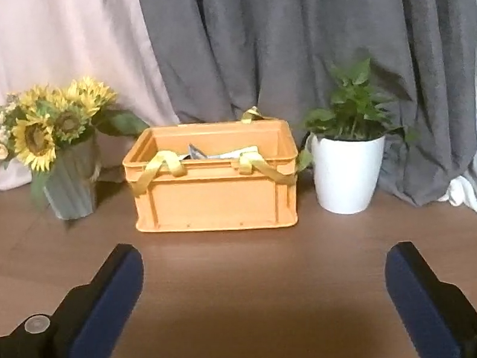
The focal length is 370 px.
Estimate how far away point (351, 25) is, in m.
0.66
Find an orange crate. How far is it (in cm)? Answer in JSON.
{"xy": [214, 177], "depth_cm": 60.3}
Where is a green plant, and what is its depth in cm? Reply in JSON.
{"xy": [349, 147], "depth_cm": 61.5}
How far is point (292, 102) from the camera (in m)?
0.74
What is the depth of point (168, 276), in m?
0.54
